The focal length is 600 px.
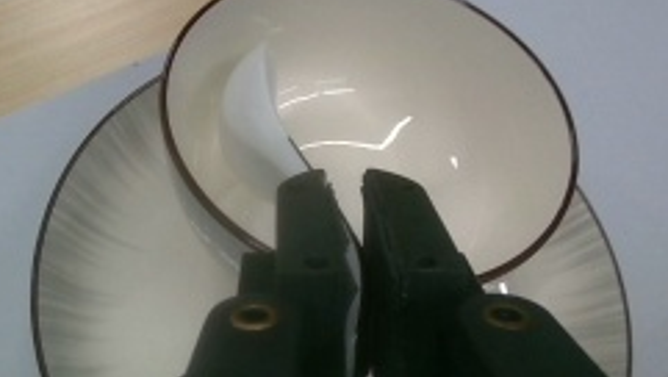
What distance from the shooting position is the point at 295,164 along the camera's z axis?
15.5 centimetres

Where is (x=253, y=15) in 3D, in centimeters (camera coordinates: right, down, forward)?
(-2.5, -5.3, 18.2)

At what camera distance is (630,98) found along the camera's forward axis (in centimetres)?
29.1

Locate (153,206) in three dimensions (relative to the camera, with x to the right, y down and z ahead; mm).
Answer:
(-61, 6, 201)

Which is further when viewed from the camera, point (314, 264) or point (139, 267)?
point (139, 267)

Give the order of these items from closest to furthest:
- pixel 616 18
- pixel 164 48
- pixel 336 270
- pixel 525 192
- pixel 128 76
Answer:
pixel 336 270 < pixel 525 192 < pixel 128 76 < pixel 164 48 < pixel 616 18

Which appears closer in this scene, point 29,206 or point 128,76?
point 29,206

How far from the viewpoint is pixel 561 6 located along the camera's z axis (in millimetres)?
319

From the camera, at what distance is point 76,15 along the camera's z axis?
11.26 inches

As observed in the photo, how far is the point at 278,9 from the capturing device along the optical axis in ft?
0.613

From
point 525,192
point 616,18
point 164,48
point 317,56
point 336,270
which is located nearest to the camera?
point 336,270

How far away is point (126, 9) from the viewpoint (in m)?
0.294

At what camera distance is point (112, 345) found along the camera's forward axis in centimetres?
17.3

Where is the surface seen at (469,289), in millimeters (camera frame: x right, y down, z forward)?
(17, 13, 78)

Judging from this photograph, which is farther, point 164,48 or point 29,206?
point 164,48

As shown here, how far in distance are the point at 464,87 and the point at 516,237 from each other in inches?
2.17

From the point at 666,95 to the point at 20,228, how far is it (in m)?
0.288

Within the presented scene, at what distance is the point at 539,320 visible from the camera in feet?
0.234

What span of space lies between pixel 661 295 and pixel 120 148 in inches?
8.04

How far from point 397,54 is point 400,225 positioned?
0.125 m

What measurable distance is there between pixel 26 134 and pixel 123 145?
2.08 inches

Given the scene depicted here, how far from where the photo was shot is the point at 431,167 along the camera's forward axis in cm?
21.1

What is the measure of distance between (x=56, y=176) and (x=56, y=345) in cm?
7.8
